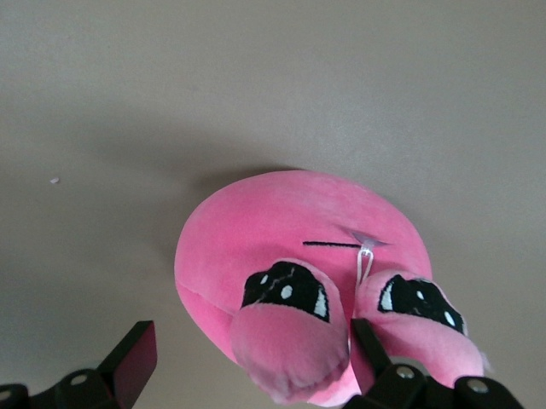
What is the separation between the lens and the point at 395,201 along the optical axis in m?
0.298

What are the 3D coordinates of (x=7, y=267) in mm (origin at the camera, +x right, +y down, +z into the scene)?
(-254, 59, 310)

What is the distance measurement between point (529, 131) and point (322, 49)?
0.195 m

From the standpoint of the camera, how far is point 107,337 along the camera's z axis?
0.324 meters

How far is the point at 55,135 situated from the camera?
0.287 meters

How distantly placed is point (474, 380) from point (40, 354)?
0.387m

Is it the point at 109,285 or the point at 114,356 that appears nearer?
the point at 114,356

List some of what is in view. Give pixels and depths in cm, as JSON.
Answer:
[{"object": "toy", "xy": [281, 231], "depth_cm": 18.6}]

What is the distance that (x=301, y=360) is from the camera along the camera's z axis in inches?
5.06

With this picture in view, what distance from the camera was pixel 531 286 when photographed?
315 mm

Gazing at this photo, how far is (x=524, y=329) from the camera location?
1.061ft

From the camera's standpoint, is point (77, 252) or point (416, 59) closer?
point (416, 59)

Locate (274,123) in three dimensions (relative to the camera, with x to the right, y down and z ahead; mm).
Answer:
(-1, -71, 286)

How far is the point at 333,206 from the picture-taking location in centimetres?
19.8

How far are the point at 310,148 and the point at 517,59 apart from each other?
0.189 meters

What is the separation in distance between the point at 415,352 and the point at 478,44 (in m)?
0.266

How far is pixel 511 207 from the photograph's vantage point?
0.985 ft

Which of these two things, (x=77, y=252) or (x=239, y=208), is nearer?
(x=239, y=208)
